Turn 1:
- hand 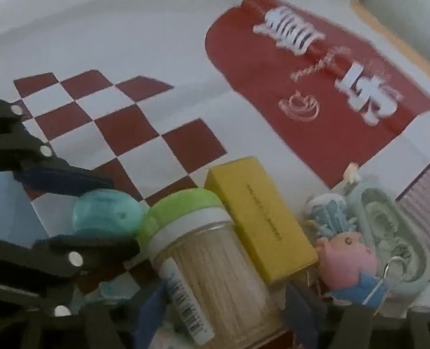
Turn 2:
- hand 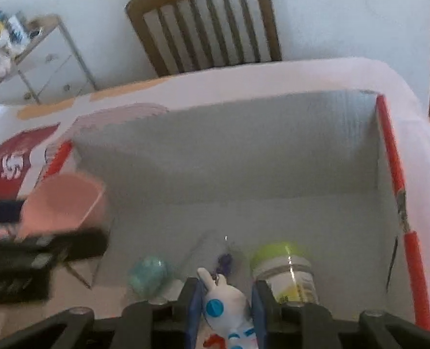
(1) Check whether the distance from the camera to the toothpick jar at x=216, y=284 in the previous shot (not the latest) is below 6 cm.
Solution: No
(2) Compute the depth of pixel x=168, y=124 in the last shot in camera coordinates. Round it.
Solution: The camera is 30 cm from pixel x=168, y=124 in the last shot.
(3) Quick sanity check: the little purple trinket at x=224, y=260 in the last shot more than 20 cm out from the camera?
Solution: Yes
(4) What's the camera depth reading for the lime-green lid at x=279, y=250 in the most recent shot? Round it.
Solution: 24 cm.
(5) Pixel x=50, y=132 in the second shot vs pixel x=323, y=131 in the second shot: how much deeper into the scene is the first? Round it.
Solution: Just about 30 cm.
